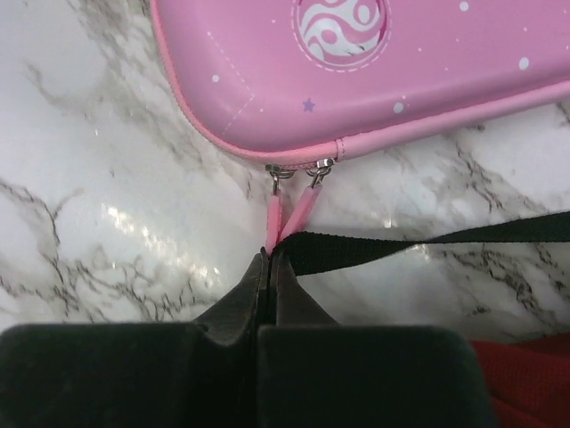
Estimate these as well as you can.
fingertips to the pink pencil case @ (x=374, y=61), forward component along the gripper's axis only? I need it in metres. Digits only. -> 0.024
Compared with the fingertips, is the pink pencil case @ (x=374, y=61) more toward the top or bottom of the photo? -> top
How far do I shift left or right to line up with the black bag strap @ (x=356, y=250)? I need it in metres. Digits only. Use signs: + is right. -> 0.036
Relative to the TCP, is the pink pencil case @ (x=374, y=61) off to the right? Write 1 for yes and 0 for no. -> 1
